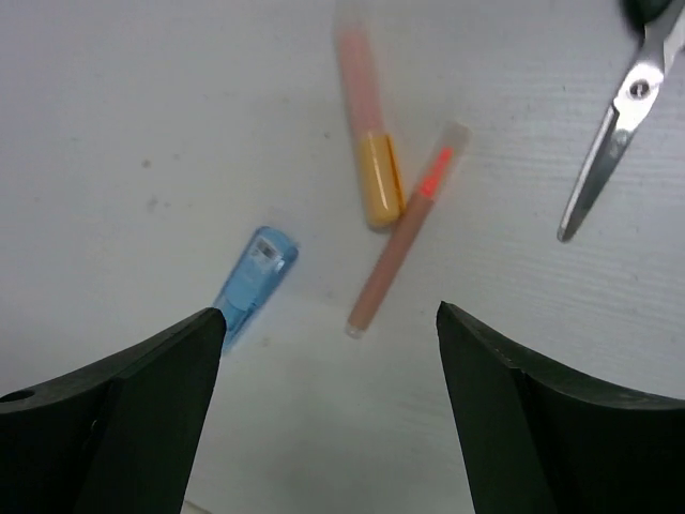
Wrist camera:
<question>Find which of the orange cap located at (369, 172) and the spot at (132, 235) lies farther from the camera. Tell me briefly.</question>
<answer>The spot at (132, 235) is further away.</answer>
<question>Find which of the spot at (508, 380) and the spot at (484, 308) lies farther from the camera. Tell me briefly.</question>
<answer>The spot at (484, 308) is further away.</answer>
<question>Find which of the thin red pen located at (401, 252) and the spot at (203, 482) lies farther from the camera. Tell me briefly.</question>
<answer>The spot at (203, 482) is further away.</answer>
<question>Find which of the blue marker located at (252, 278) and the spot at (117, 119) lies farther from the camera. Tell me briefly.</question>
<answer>The spot at (117, 119) is further away.</answer>
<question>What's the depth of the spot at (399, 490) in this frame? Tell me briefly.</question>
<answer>220 millimetres.</answer>
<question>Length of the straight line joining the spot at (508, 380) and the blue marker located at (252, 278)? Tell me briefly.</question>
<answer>Approximately 174 millimetres.</answer>
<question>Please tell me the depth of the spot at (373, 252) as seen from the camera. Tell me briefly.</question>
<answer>Approximately 226 millimetres.</answer>
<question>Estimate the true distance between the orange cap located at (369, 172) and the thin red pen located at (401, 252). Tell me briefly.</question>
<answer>~43 millimetres</answer>
